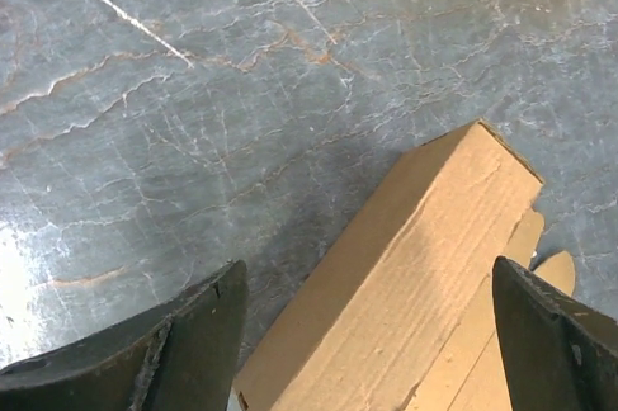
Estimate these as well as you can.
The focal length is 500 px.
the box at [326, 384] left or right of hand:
Left.
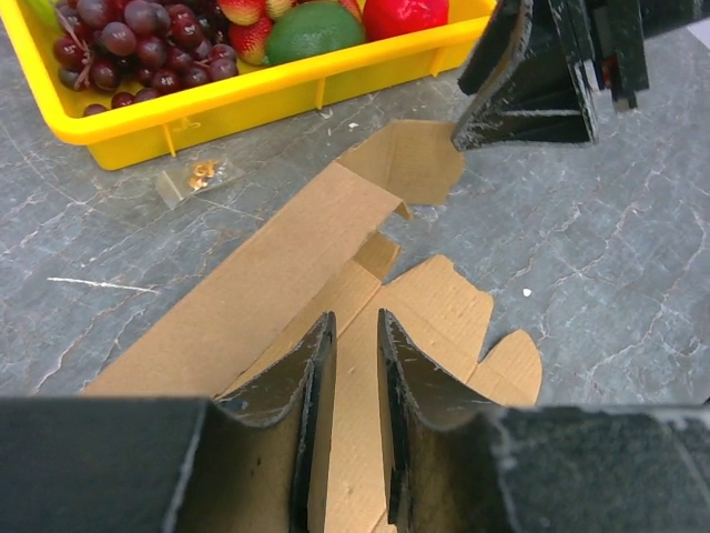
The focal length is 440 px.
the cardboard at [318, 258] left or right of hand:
Left.
